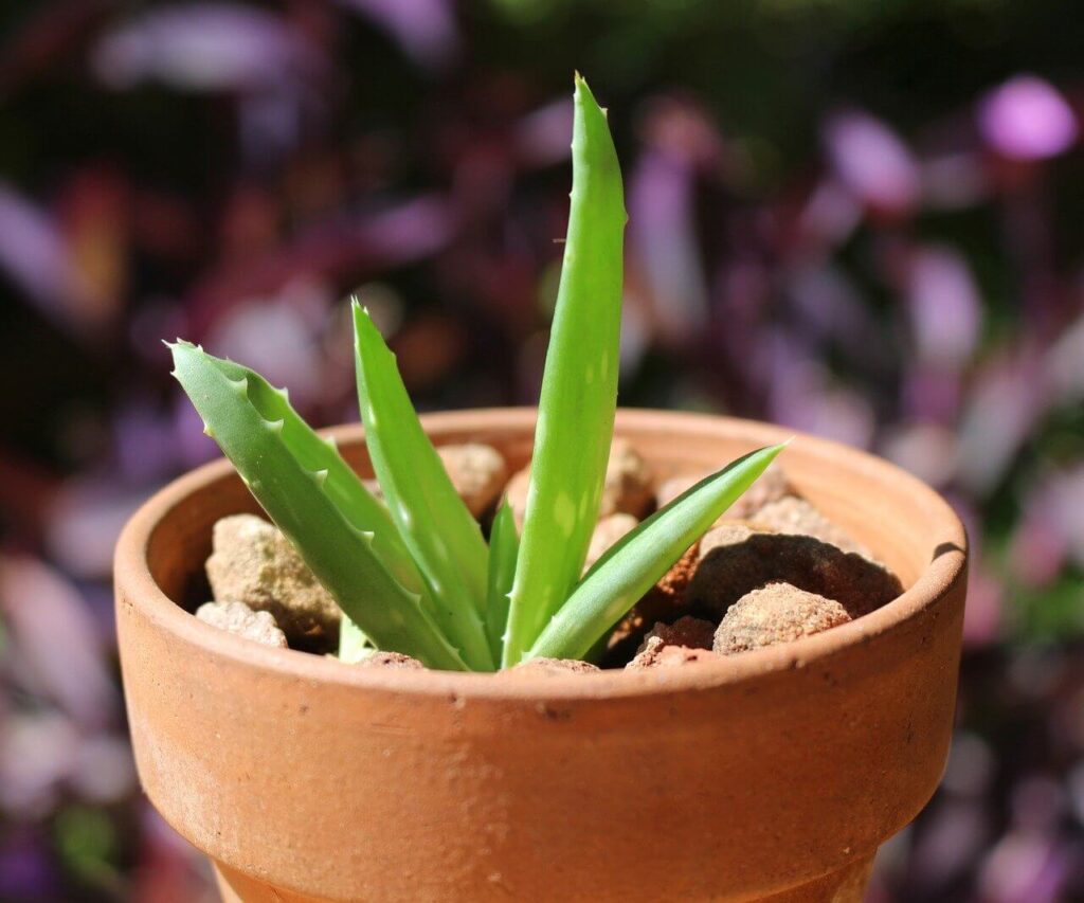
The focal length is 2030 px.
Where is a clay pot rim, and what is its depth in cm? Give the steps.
Pixel: (537, 681)
Edge pixels: (127, 596), (965, 563)
Apparent size = √((965 - 127)² + (596 - 563)²) = 839 px
Physical size ≈ 9.8 cm
Depth = focal length · physical size / apparent size = 2030 · 9.8 / 839 = 23.7 cm
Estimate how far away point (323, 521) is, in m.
0.246
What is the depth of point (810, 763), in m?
0.235
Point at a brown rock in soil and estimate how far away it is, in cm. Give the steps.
Pixel: (782, 562)
Edge pixels: (698, 562), (898, 580)
Apparent size = √((898 - 698)² + (580 - 562)²) = 201 px
Physical size ≈ 2.6 cm
Depth = focal length · physical size / apparent size = 2030 · 2.6 / 201 = 26.3 cm
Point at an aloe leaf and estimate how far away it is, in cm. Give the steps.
Pixel: (573, 382)
Edge pixels: (516, 661), (585, 84)
Apparent size = √((585 - 516)² + (661 - 84)²) = 581 px
Physical size ≈ 7.4 cm
Depth = focal length · physical size / apparent size = 2030 · 7.4 / 581 = 25.9 cm
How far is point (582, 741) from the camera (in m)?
0.224
